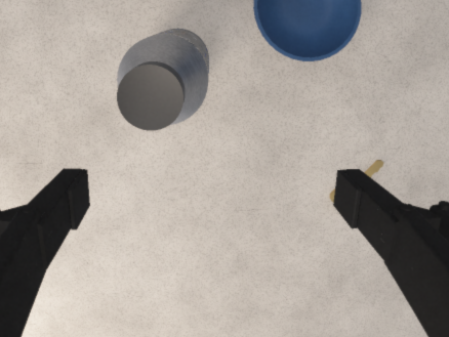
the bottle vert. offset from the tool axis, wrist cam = Up by 4 centimeters
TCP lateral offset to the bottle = Left by 2 centimeters
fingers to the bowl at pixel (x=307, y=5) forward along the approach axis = 17 centimeters
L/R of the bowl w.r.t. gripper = Right
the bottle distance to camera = 19 centimeters
